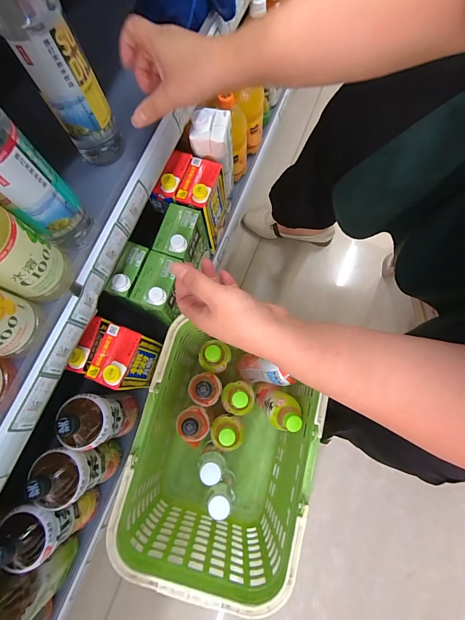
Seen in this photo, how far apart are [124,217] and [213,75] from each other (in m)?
0.185

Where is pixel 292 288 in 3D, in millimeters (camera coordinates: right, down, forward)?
(163, -57, 868)

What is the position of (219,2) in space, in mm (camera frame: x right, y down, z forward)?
(-18, -422, 438)

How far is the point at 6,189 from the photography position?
259mm

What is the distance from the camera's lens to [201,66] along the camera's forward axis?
1.008 ft

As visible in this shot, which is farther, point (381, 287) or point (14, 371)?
point (381, 287)

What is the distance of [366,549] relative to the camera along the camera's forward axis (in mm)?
711

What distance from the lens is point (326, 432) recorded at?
523 millimetres

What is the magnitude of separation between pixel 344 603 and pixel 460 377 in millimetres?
725

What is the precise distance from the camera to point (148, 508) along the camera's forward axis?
2.054 feet

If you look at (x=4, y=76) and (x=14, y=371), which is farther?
(x=4, y=76)

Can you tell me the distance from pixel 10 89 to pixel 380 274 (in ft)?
2.744

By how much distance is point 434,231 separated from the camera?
471 millimetres

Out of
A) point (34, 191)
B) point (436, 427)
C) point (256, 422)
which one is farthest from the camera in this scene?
point (256, 422)

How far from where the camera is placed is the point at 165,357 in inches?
22.11

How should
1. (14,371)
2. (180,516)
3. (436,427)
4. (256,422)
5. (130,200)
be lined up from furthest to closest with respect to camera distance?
(256,422)
(180,516)
(130,200)
(14,371)
(436,427)

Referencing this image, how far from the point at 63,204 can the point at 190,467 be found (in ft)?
2.062

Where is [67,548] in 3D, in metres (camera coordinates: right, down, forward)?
(-0.287, 0.413, 0.552)

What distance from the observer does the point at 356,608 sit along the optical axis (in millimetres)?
671

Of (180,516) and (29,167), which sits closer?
(29,167)

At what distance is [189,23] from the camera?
16.93 inches

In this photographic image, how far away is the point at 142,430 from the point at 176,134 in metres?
0.464

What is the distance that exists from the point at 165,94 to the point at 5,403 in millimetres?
360
